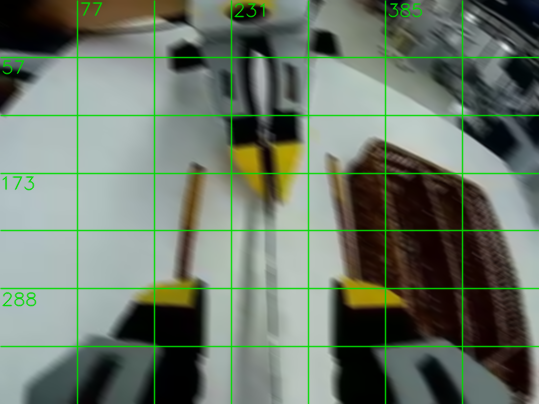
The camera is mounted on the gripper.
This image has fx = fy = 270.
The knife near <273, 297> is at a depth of 0.19 m.
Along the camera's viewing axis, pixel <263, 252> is 0.21 m out.
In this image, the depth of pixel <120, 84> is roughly 0.24 m.
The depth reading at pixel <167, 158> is 0.22 m.
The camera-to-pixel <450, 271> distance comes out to 0.21 m.
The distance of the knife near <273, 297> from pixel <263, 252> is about 0.04 m.
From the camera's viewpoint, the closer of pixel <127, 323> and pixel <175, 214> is pixel <127, 323>.
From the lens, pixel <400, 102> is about 0.50 m away.
